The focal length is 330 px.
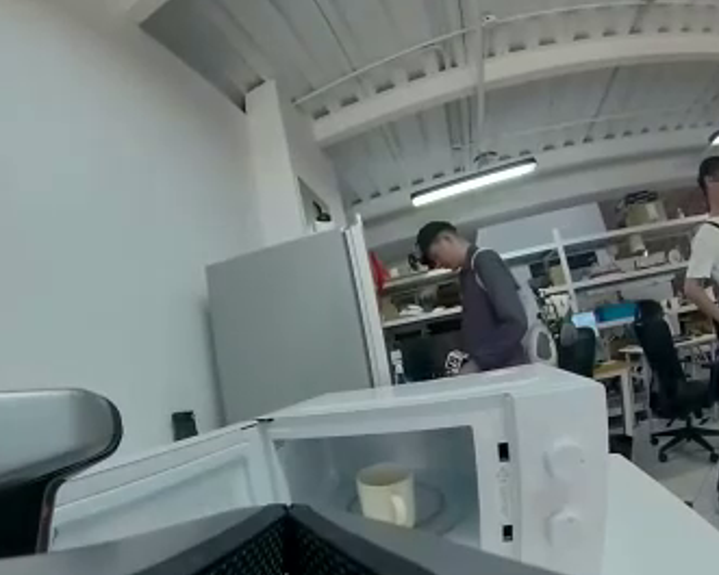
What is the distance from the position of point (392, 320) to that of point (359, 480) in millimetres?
3161

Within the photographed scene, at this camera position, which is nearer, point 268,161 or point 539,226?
point 268,161

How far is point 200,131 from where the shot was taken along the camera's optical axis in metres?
1.422

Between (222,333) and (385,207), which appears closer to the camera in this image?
(222,333)

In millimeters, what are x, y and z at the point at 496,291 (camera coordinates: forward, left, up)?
(1453, -603, -6)

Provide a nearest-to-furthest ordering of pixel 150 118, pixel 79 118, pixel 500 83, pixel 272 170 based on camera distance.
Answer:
pixel 79 118
pixel 150 118
pixel 272 170
pixel 500 83

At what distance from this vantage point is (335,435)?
15.43 inches

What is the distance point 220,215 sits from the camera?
1.385 meters

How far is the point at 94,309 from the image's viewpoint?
0.700 metres

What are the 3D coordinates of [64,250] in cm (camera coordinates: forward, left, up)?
(65.9, 75.3, 13.6)

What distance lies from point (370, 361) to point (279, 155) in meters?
1.386

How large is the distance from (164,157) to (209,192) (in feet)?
0.847

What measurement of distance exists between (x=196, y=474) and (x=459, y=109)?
115.79 inches

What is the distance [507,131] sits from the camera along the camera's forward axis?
2.913 m

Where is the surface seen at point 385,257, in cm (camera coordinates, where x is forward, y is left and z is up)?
(400.1, -31.0, 36.3)

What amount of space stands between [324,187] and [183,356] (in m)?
1.594

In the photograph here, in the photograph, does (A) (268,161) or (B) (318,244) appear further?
(A) (268,161)

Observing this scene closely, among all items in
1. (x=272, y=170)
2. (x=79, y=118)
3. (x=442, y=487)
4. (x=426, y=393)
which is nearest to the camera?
(x=426, y=393)

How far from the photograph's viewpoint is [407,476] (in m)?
0.438

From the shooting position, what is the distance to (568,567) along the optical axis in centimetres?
25.1

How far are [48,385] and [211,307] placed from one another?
0.551 m

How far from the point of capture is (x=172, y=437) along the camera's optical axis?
2.616ft

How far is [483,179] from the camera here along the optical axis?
2.840 meters
